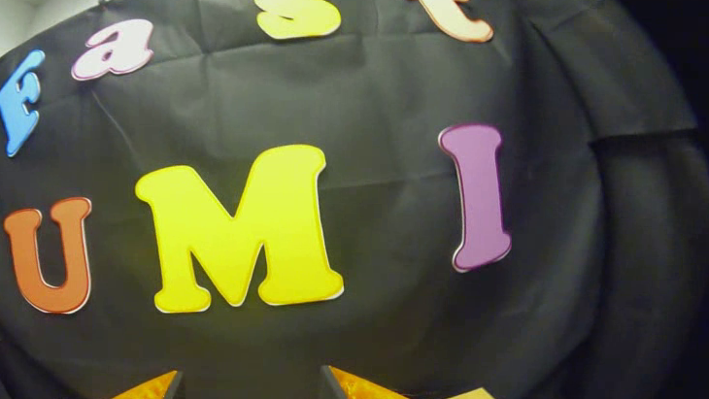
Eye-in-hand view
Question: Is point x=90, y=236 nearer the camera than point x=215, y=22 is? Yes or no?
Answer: Yes.

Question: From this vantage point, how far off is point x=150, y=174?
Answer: 503 millimeters.

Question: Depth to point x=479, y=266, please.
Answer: 602 millimeters.

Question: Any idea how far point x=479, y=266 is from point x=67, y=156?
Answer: 928 millimeters.

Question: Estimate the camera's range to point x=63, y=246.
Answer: 441 millimeters.

